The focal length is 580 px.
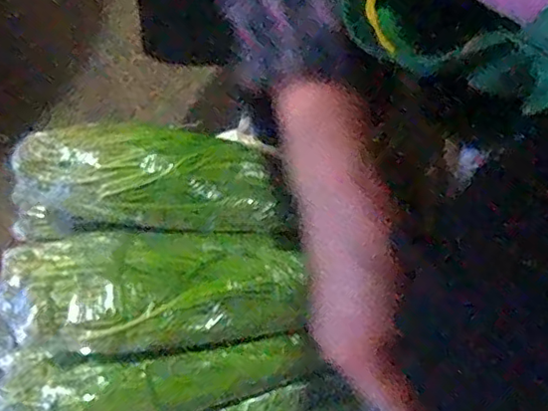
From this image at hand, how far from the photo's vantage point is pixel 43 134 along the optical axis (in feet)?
1.460

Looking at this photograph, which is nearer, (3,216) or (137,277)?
(137,277)

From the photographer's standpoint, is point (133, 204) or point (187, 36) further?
point (187, 36)

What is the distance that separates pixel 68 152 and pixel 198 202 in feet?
0.365

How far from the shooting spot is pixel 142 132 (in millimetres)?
469

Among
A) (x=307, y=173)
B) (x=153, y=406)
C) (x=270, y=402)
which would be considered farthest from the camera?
(x=270, y=402)

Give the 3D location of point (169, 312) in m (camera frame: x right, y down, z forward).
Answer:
(-0.072, 0.074, 0.398)

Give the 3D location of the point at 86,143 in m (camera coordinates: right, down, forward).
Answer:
(-0.147, -0.048, 0.451)

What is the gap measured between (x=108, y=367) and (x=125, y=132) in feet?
0.597

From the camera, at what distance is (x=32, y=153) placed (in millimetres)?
441

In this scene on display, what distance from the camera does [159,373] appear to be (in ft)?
1.398

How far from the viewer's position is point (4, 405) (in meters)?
0.391

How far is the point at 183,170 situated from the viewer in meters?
0.474

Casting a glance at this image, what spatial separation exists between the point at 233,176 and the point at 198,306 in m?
0.129

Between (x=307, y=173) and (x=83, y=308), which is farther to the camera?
(x=83, y=308)

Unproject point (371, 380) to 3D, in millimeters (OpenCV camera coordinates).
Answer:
(48, 87, 290)

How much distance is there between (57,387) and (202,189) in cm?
18.7

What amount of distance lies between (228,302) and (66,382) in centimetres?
12.6

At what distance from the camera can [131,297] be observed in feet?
1.284

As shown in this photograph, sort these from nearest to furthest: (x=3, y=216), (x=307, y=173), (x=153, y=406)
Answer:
(x=307, y=173)
(x=153, y=406)
(x=3, y=216)

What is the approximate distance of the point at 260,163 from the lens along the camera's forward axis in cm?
50.7

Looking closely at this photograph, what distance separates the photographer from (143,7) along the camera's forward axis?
21.13 inches

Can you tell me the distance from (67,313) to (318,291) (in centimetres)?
16.8
